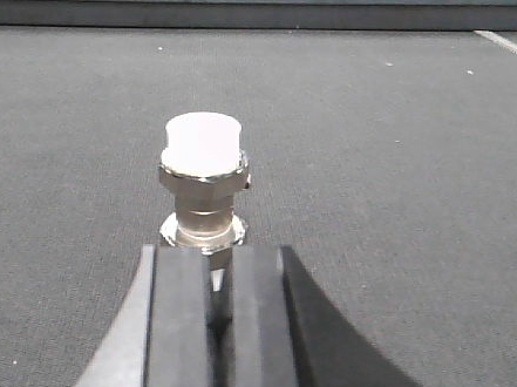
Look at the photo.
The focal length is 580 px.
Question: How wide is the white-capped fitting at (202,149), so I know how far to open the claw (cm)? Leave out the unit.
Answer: 3.7

